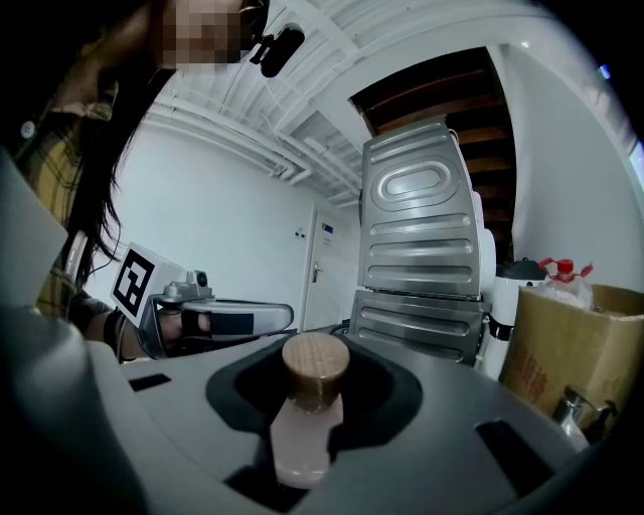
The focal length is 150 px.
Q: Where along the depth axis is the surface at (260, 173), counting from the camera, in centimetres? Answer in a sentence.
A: The surface at (260, 173) sits 177.5 centimetres from the camera.
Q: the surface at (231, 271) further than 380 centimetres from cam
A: No
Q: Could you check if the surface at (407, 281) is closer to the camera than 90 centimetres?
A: Yes
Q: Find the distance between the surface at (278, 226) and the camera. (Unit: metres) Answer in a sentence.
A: The estimated depth of the surface at (278, 226) from the camera is 1.974 metres.
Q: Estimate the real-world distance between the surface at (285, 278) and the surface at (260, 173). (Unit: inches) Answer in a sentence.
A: Taking depth into account, the surface at (285, 278) and the surface at (260, 173) are 57.4 inches apart.
